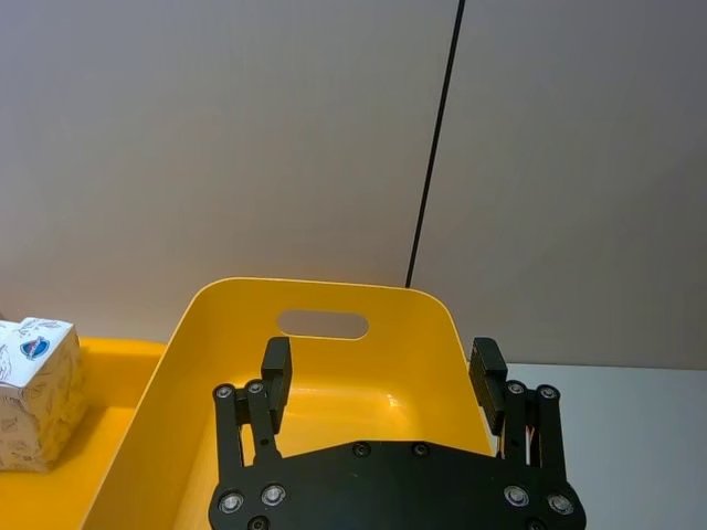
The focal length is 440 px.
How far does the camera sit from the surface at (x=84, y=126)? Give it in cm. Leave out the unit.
31.6

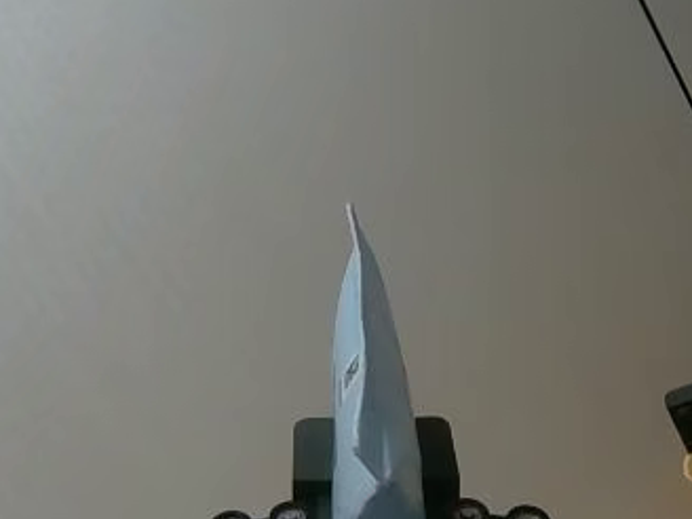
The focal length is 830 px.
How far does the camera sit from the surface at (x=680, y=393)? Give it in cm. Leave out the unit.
24.1

